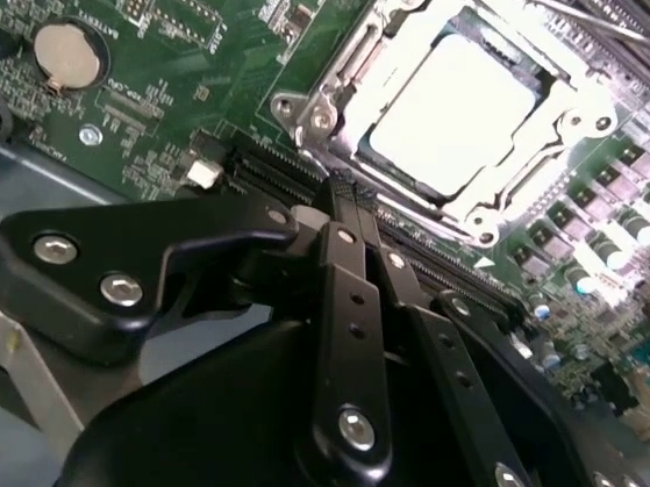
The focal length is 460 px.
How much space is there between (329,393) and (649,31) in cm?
15.1

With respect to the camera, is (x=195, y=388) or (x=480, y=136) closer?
(x=195, y=388)

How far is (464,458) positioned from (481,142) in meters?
0.115

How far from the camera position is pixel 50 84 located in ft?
0.473

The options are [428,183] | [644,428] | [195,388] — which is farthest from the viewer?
[644,428]

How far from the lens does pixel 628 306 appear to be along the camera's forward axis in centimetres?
20.6

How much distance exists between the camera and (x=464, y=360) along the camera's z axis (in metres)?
0.091

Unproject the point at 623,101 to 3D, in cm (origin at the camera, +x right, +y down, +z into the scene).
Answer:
(10.0, -4.8, 15.6)

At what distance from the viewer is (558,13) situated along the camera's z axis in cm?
14.0

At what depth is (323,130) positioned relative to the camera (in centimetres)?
15.4

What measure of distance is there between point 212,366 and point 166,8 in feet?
0.386

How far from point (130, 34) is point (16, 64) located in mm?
41

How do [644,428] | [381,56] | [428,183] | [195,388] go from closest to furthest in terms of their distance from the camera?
[195,388], [381,56], [428,183], [644,428]

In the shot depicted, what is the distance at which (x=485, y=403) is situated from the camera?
0.081 meters

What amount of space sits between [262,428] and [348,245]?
0.192 feet

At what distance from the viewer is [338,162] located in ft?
0.537

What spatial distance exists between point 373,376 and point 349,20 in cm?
11.2

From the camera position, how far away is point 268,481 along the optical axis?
0.059m

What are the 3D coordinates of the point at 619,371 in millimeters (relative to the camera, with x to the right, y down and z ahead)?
(139, 60, 223)

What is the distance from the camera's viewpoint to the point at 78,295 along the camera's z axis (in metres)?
0.066

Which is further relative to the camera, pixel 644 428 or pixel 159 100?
pixel 644 428

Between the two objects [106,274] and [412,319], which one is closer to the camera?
[106,274]

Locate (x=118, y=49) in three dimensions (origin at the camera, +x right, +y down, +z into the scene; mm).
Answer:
(-67, -63, 144)
